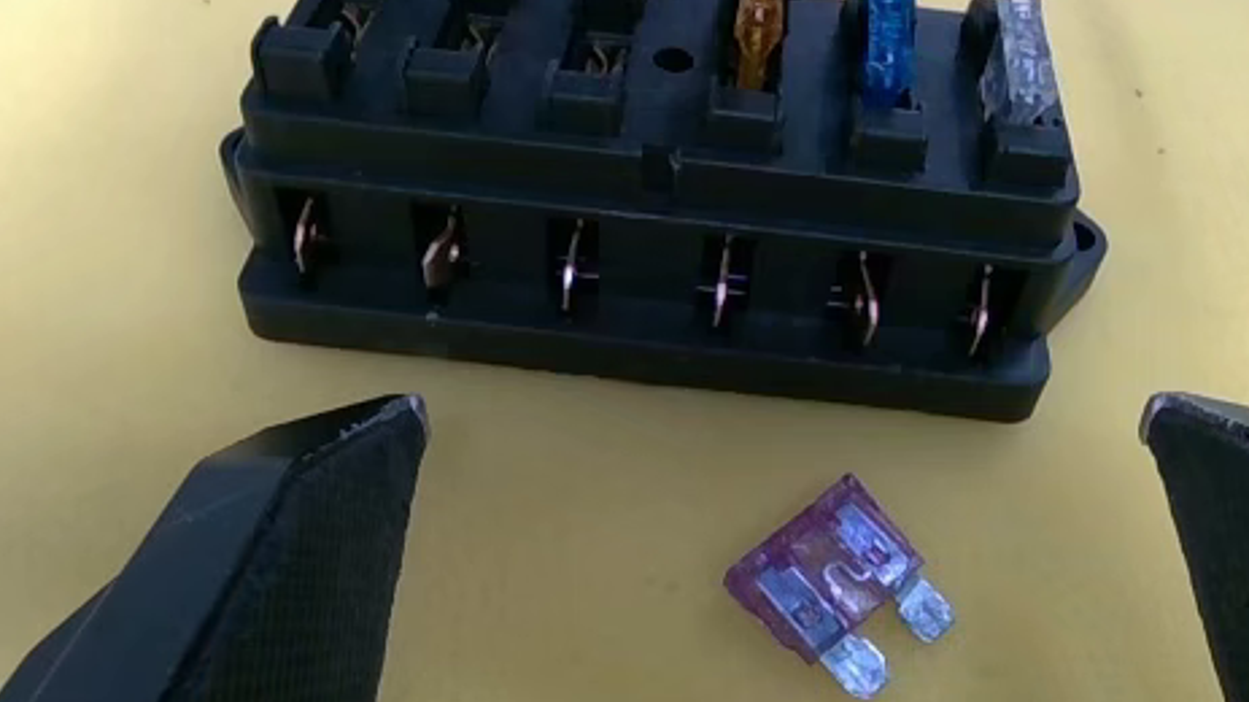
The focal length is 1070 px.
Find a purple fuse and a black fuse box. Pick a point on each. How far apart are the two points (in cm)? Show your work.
Purple fuse: pixel (837, 562), depth ≈ 11.3 cm
Black fuse box: pixel (497, 157), depth ≈ 11.4 cm
Gap across the image ≈ 5.6 cm
Depth gap = 11.4 − 11.3 = 0.1 cm
Total distance = √(gap across the image² + depth gap²) = √(5.6² + 0.1²) = 5.6 cm
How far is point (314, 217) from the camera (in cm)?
12.0
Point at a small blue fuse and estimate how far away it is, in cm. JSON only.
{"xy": [886, 85], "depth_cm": 11.4}
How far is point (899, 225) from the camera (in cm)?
11.5
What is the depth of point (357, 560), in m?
0.086
